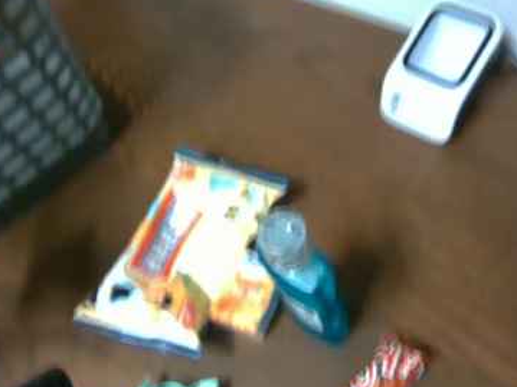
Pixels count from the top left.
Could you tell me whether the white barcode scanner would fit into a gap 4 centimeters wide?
No
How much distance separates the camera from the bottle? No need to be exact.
~31 centimeters
